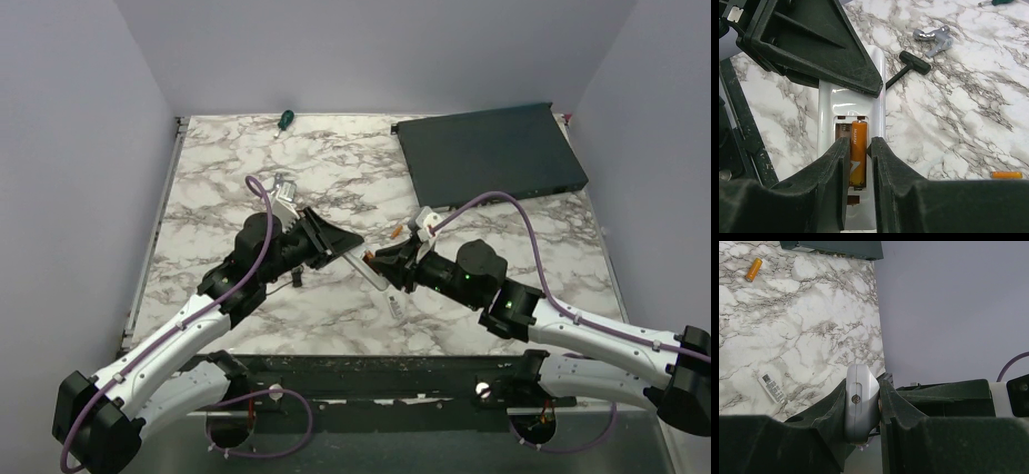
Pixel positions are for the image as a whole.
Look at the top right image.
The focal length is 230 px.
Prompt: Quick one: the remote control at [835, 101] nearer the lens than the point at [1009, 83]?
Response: Yes.

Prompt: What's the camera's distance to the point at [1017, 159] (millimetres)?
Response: Approx. 360 mm.

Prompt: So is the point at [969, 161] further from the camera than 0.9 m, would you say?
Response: No.

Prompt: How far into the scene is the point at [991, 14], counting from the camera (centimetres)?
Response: Approx. 56.0 cm.

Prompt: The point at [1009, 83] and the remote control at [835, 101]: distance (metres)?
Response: Approx. 0.411 m.

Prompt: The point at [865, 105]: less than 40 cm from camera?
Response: Yes.

